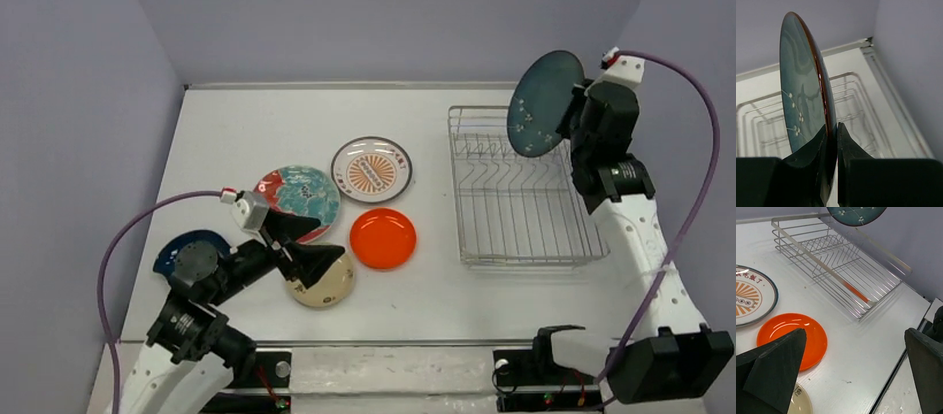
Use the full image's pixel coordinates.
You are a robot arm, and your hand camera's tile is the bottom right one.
The lateral correction needed for the sunburst plate at (736, 296) is to the left.
The along-axis distance from the fingertips to the sunburst plate at (736, 296) works out to nine inches.
